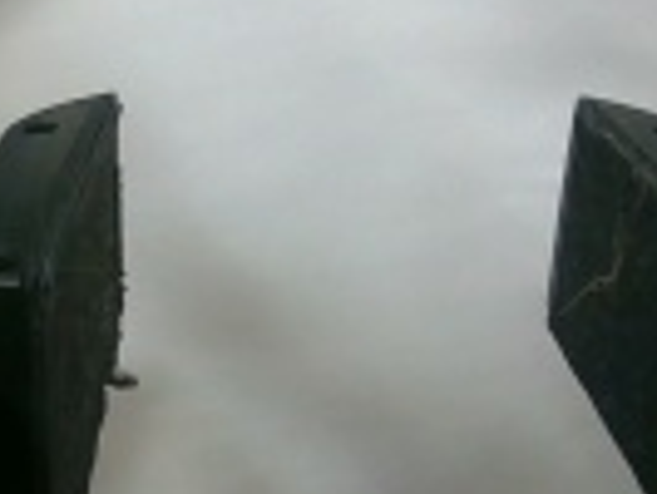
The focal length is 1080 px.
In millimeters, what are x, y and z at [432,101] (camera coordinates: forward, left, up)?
(230, -22, 31)

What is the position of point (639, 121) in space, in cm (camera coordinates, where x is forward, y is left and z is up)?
(10.5, -3.0, 1.2)

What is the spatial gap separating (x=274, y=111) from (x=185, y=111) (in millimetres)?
19

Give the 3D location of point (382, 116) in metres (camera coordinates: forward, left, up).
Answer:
(0.228, -0.011, 0.028)

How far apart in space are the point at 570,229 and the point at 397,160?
108 millimetres

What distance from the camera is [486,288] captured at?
0.663 ft

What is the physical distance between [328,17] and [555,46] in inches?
2.01

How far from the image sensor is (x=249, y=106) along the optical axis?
0.754 ft

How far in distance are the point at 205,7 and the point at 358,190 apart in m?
0.064

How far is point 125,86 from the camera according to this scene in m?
0.233

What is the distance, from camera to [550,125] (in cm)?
22.6

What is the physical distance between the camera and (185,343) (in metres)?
0.196

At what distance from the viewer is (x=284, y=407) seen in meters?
0.188

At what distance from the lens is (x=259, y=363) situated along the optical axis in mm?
193

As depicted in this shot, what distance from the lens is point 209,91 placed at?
0.762ft

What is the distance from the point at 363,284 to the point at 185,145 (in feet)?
0.165

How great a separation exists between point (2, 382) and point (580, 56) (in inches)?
7.44

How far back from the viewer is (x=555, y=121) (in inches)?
8.95
